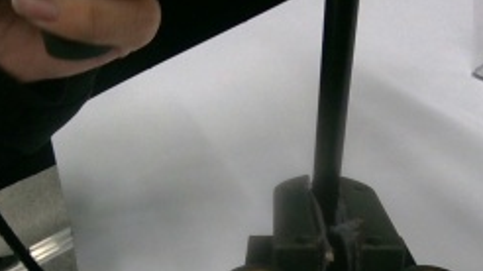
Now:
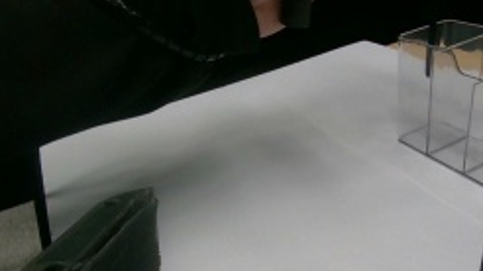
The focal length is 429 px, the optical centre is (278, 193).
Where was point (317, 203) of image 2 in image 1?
[374, 174]
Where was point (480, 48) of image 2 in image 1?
out of view
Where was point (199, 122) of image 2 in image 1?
[219, 72]
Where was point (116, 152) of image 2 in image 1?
[129, 120]
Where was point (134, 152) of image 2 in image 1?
[148, 119]
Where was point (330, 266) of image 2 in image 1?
hidden
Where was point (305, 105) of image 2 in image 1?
hidden
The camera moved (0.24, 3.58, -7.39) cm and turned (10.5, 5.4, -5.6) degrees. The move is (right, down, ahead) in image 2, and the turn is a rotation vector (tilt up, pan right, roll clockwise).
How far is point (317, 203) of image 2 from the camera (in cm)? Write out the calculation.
Match in image 1: (374, 174)
Lens distortion: small
With the camera's turn undone = (374, 174) rotated by (-10.5, -5.4, 5.6) degrees = (331, 260)
Shift in y = 260 − 203 = 57 px
Pixels from centre = 260 − 193 = 67 px
Depth = (focal length × move down − pixels from centre × move ahead) ÷ shift = (429 × 3.58 − 67 × (-7.39)) ÷ 57 = (1535.82 − (-495.13)) ÷ 57 = 2030.95 ÷ 57 = 35.6 cm
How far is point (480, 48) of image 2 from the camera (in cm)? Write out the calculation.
Match in image 1: out of view, so can't triangulate
Depth ≈ 34.9 cm
